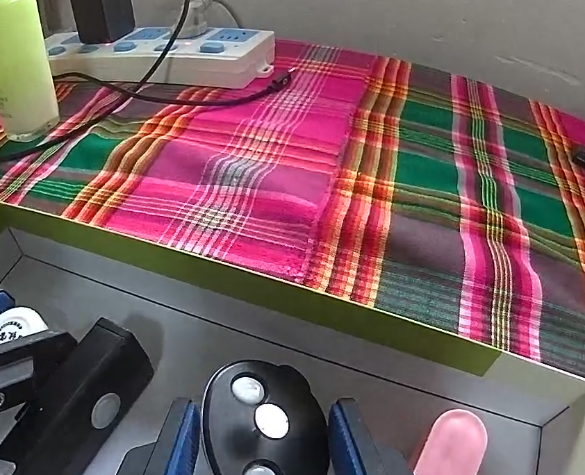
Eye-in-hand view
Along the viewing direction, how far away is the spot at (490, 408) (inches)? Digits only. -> 5.1
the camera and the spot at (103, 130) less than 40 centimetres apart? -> yes
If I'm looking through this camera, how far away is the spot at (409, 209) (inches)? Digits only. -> 8.2
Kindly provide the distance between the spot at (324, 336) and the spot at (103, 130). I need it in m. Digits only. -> 0.210
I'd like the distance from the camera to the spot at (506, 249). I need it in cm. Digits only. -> 19.4
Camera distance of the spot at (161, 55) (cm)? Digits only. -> 28.1
